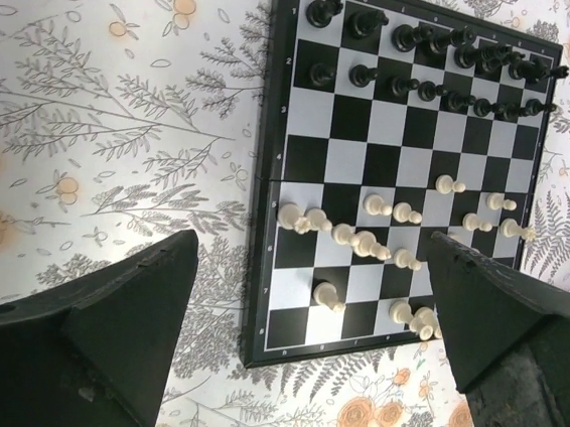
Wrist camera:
If the gripper were directly over the white pawn @ (375, 204) but should be over the cream-white rook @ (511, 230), which way should it shift to correct the error, right or left? right
If your eyes travel down the frame, which of the black pawn @ (361, 75) or the cream-white rook is the final one they meet? the cream-white rook
With x increasing rightward in the image, would sorting the list [the black pawn @ (361, 75), the cream-white rook] by descending x leave it unchanged? no
